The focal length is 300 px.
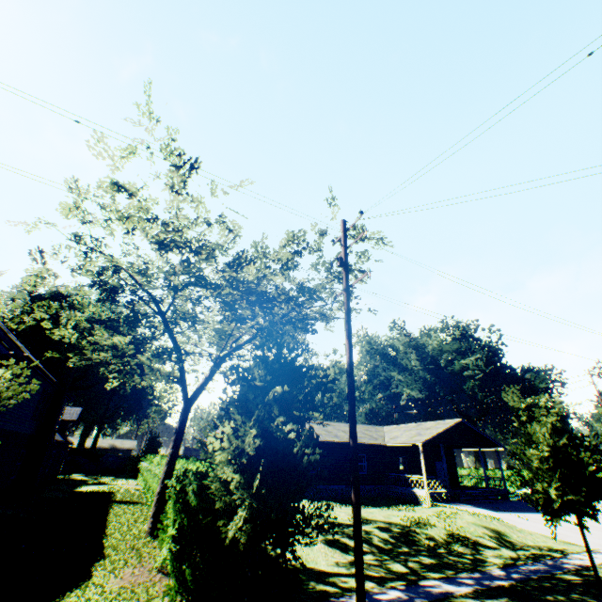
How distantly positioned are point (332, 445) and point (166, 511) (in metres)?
18.2

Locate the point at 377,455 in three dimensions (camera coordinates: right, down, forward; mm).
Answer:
(7286, 14707, 28609)

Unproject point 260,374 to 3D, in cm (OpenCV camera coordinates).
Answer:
(-105, 190, 775)

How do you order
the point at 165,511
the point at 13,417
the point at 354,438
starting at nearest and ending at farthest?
the point at 354,438, the point at 165,511, the point at 13,417

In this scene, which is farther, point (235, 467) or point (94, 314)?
point (94, 314)

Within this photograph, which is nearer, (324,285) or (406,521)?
(324,285)

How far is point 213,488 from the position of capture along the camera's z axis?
20.9 ft

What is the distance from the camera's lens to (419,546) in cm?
1380

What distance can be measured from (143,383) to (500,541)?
19.9 meters

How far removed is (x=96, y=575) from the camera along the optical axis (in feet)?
30.2

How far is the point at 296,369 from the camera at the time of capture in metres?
8.10

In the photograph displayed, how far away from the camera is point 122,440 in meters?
79.9

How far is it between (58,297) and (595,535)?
2935 inches

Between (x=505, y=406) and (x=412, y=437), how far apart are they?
162ft

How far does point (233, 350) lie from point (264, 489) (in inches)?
416

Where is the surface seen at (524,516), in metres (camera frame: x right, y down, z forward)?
(15.44, 14.92, 20.80)

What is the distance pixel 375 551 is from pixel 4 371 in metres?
14.8

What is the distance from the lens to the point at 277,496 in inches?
225

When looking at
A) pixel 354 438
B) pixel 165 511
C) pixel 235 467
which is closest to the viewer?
pixel 235 467

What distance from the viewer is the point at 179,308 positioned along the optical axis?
602 inches

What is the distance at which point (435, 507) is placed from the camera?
20844 mm

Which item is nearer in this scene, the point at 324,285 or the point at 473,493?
the point at 324,285

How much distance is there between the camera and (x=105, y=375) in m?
12.2
